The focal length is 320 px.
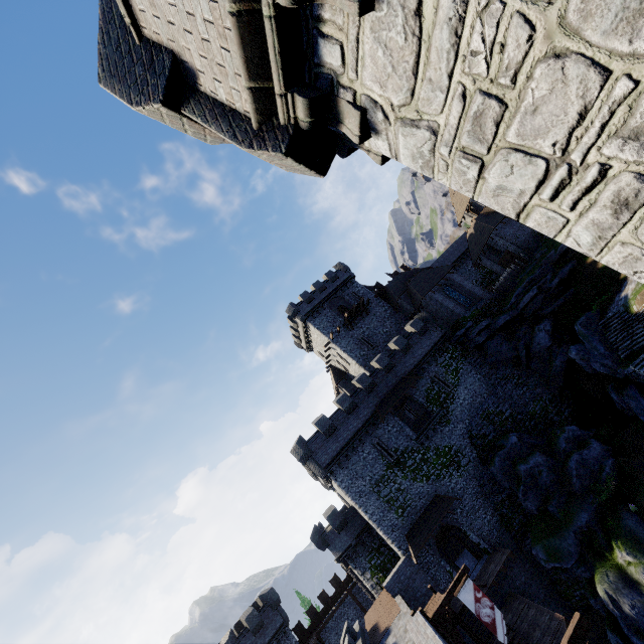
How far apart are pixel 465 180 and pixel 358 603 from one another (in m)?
47.0

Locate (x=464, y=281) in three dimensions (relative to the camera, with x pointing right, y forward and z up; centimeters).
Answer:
(1745, 3947, 500)

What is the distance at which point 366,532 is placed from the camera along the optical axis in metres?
31.4

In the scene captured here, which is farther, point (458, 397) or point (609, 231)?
point (458, 397)

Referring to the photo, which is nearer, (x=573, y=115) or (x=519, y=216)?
(x=573, y=115)

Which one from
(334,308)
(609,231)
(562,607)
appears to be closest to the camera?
(609,231)

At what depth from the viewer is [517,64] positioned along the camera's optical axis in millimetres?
2033

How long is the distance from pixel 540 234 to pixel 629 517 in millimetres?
29671

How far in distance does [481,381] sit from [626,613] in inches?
718

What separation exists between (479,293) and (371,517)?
27155mm

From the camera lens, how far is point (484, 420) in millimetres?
31094

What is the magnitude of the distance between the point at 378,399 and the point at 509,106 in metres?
32.0

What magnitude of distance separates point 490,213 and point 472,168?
46356 mm

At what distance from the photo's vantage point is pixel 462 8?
205cm

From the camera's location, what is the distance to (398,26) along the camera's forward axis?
2.38m

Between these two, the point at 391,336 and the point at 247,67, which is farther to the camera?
the point at 391,336

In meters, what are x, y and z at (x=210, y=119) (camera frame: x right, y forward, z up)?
(-1.43, 4.14, 2.60)

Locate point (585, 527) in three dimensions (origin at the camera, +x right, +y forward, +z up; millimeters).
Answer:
(18055, 22094, -14119)

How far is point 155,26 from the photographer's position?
3.99 m

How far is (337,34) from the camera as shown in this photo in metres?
2.76

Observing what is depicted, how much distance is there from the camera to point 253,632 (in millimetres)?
32875

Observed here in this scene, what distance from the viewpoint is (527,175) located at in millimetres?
2406

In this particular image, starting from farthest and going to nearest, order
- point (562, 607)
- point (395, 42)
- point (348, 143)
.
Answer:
point (562, 607), point (348, 143), point (395, 42)
